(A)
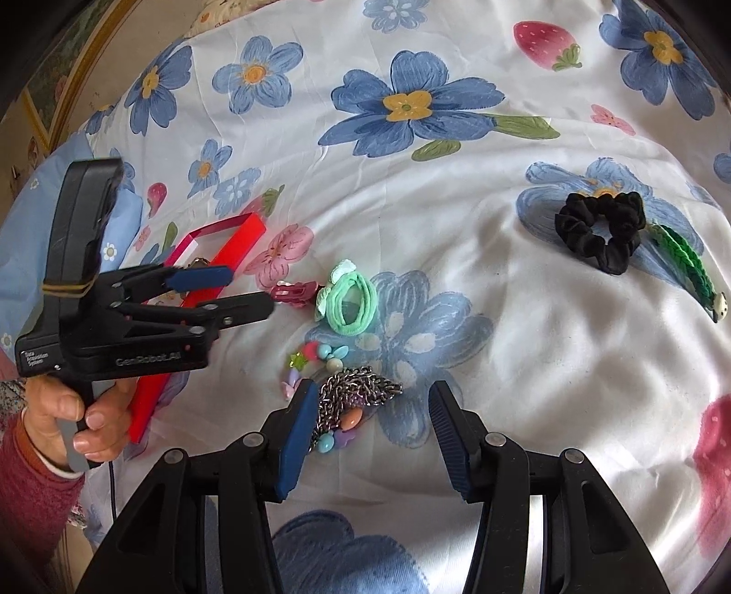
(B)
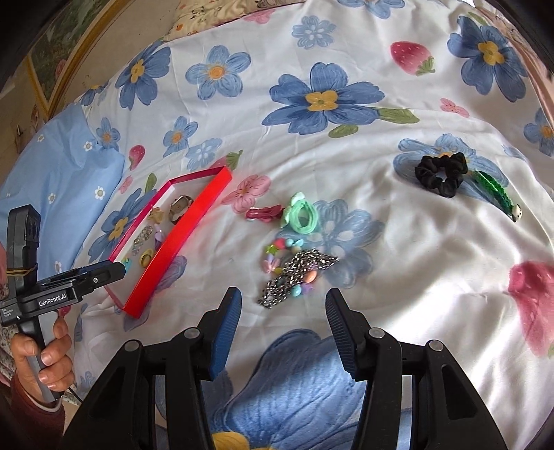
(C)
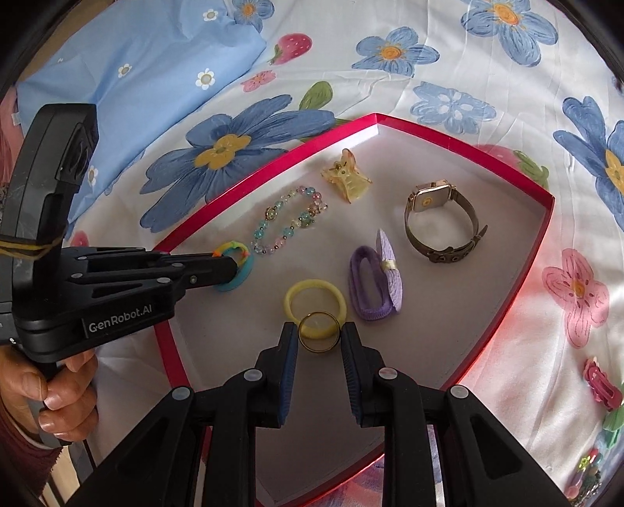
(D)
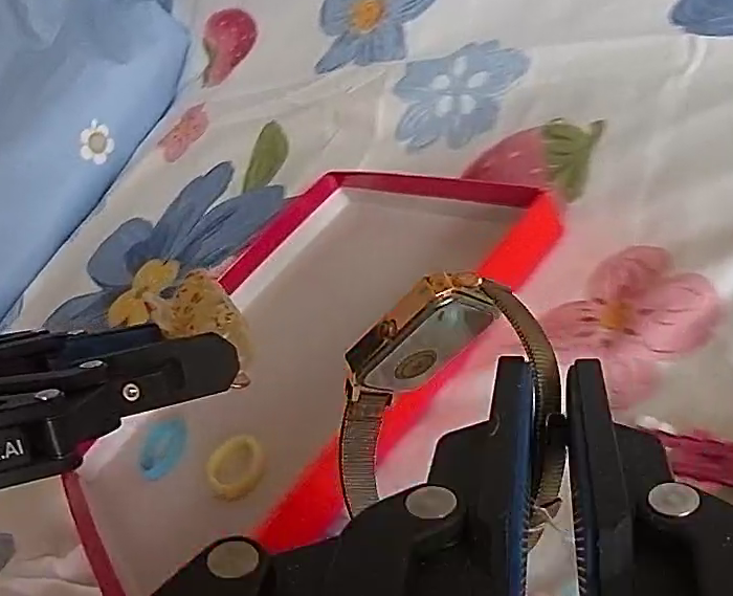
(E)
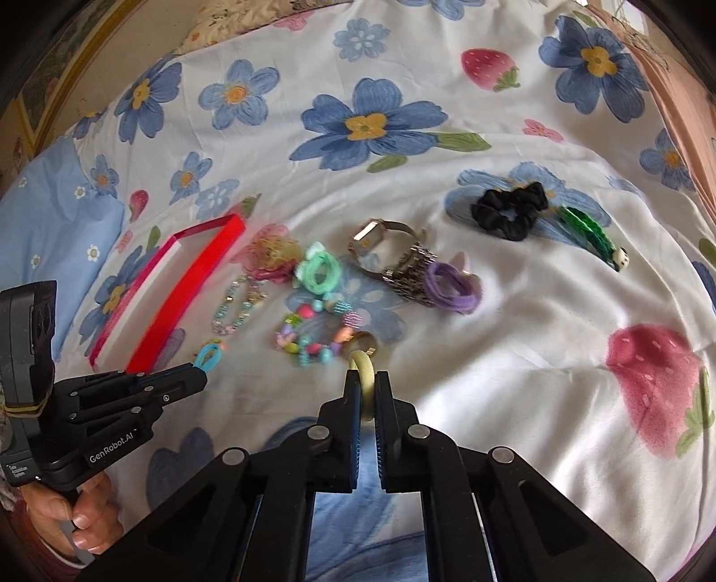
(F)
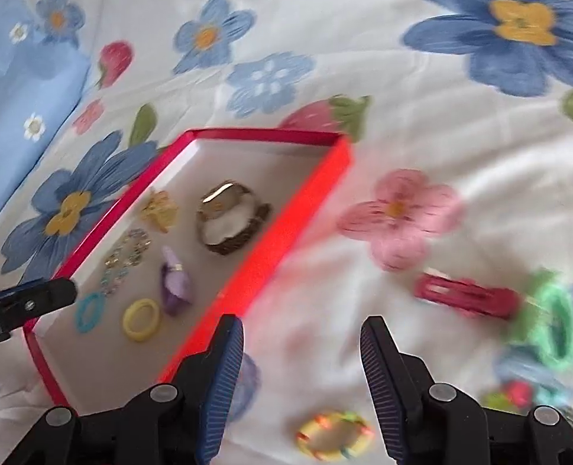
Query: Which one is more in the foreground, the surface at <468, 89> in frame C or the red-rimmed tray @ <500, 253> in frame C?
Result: red-rimmed tray @ <500, 253> in frame C
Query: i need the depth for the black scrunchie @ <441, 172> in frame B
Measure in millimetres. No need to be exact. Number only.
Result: 188
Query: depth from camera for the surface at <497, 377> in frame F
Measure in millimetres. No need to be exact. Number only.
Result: 145
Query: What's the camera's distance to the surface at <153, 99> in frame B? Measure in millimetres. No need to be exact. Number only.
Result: 475
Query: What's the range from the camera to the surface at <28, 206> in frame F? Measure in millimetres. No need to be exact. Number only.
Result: 480
